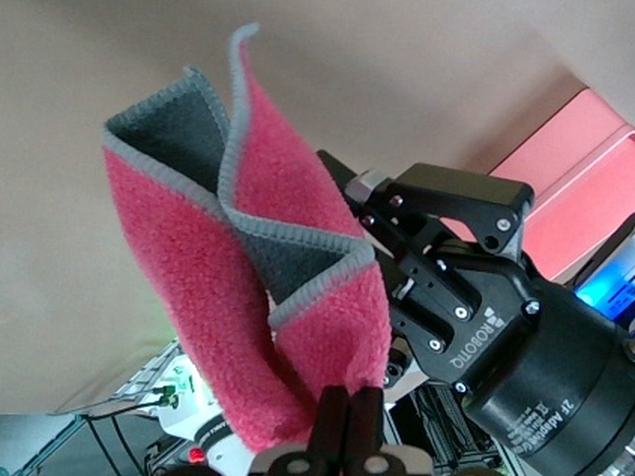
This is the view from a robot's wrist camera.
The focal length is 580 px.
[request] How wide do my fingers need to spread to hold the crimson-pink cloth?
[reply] 6 cm.
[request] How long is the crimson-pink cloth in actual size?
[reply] 10 cm.
